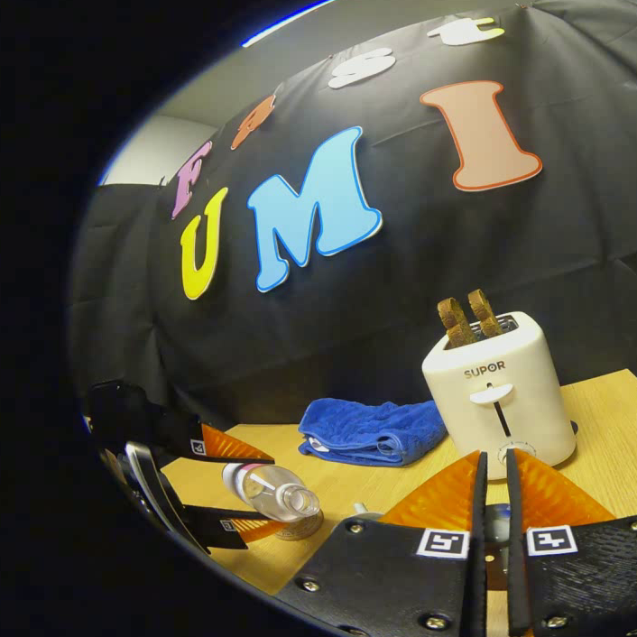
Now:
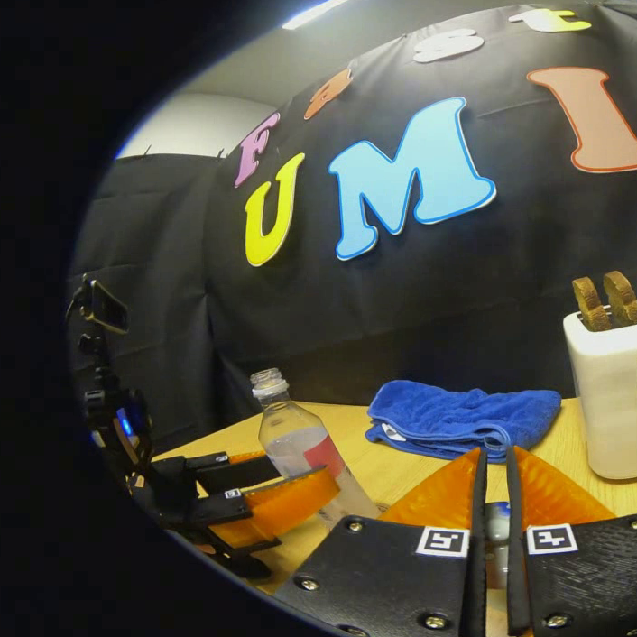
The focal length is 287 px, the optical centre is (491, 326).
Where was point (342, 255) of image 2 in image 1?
[261, 287]
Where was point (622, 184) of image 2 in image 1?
[505, 197]
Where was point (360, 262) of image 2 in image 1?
[277, 293]
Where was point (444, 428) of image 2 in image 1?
[357, 438]
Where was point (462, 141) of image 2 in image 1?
[355, 172]
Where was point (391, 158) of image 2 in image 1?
[297, 192]
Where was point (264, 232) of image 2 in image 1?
[197, 266]
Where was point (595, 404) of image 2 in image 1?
[449, 415]
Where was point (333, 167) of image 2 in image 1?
[251, 202]
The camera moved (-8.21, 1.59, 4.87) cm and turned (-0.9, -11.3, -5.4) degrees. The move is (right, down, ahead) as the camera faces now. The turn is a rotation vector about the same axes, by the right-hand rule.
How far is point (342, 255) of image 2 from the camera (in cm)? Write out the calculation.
In image 1: (261, 287)
Lens distortion: too large to triangulate
Depth by eye ≈ 50.9 cm
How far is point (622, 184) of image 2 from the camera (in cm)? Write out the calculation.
In image 1: (505, 197)
Lens distortion: too large to triangulate
Depth by eye ≈ 37.5 cm
